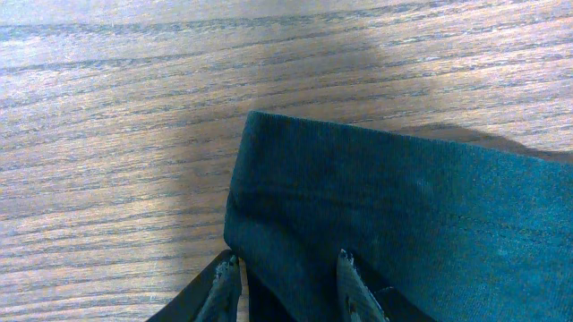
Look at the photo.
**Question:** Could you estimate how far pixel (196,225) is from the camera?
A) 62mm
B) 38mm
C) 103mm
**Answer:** C

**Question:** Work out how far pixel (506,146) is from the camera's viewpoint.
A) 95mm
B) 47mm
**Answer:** A

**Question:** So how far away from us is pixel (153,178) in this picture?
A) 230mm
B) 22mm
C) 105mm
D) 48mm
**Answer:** C

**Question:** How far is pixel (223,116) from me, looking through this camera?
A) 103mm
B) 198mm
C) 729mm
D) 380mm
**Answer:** A

